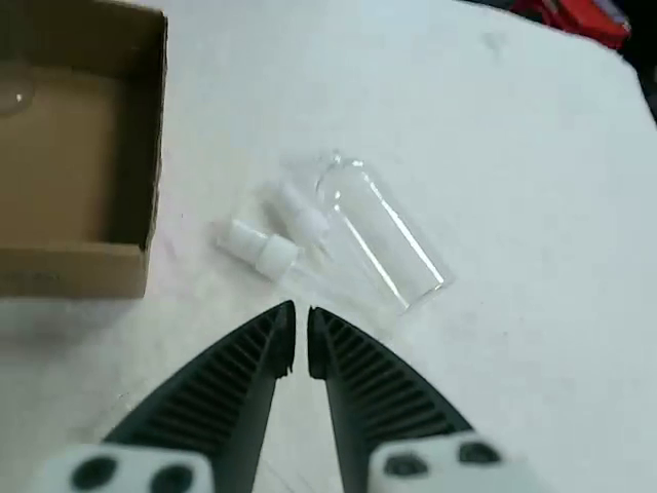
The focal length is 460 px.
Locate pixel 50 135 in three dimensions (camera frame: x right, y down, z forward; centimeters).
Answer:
(-16.0, -6.2, 25.8)

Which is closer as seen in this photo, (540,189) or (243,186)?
(243,186)

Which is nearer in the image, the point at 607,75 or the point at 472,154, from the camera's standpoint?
the point at 472,154

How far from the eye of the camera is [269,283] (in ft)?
0.89

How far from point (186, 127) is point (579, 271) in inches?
11.56

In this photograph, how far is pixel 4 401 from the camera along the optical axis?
0.682 ft

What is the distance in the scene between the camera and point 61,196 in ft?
0.81

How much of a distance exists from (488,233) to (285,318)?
238 mm

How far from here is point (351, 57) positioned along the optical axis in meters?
0.38

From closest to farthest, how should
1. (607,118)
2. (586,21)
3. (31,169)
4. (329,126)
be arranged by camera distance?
(31,169)
(329,126)
(607,118)
(586,21)

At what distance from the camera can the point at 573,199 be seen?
1.252 ft

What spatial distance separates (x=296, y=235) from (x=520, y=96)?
0.29m

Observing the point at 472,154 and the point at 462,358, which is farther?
the point at 472,154

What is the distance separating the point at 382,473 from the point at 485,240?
0.898ft

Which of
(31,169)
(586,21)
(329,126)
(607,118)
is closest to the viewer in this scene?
(31,169)

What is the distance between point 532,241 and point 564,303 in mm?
49

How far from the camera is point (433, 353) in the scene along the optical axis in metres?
0.27

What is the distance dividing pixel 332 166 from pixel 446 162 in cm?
9.6

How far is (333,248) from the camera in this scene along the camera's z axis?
281 millimetres

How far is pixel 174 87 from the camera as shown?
307mm

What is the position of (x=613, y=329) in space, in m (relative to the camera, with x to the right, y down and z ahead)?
(0.192, 0.058, 0.326)

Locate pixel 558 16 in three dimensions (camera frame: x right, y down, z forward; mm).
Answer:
(635, -664, 1339)

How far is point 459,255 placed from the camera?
31.2cm
